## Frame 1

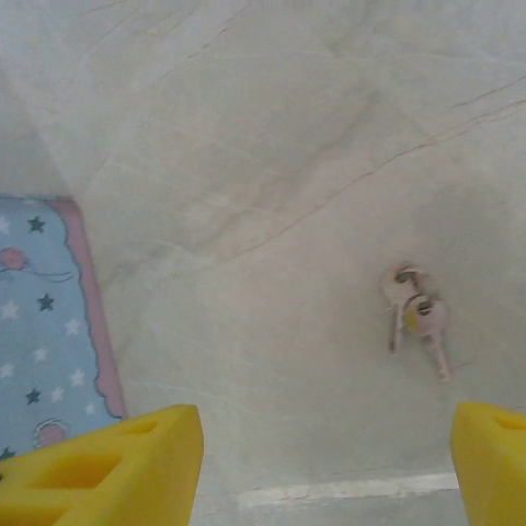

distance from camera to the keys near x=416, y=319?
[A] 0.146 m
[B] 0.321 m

A

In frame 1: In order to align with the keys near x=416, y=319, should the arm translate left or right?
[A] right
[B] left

A

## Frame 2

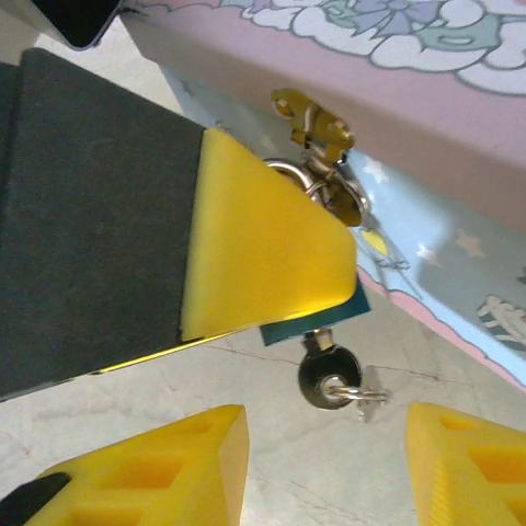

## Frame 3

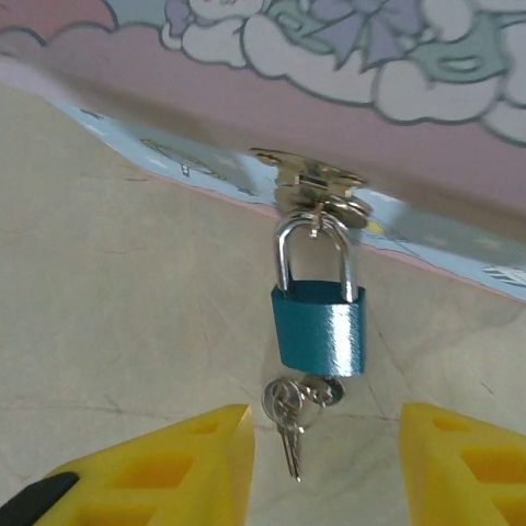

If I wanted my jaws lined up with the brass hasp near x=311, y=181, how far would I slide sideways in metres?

left: 0.003 m

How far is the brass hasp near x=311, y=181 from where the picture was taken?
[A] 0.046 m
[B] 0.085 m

B

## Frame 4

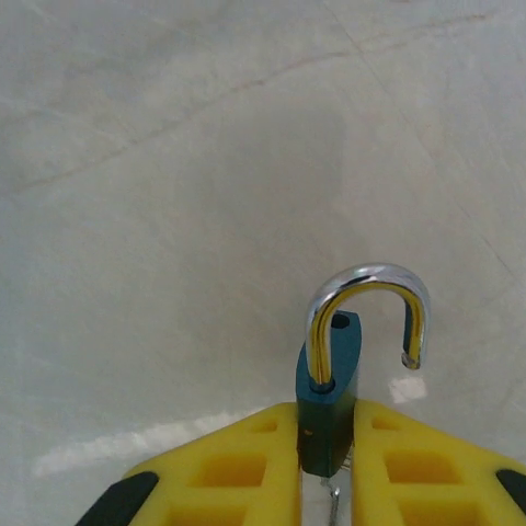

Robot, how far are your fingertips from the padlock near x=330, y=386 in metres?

0.018 m

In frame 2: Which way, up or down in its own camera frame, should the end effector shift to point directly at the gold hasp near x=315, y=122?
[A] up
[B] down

A

